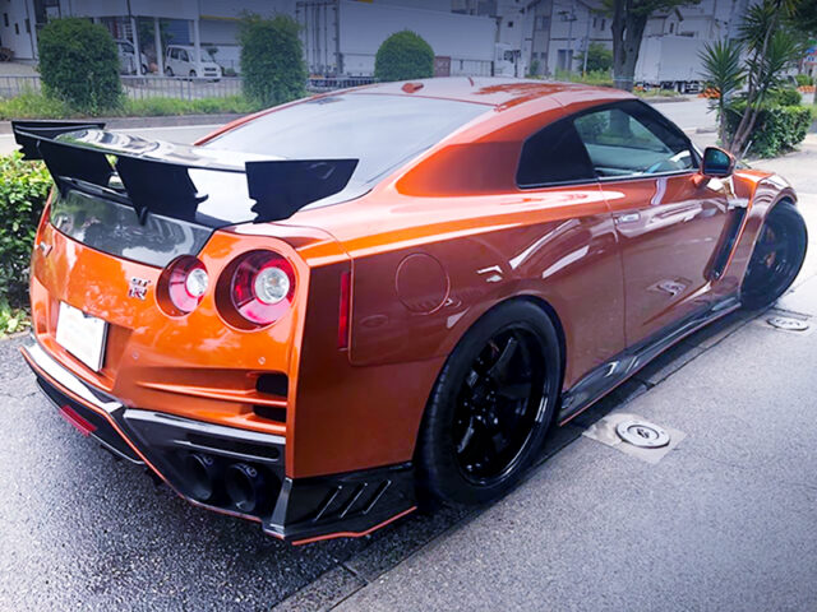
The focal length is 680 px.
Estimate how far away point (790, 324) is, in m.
4.371
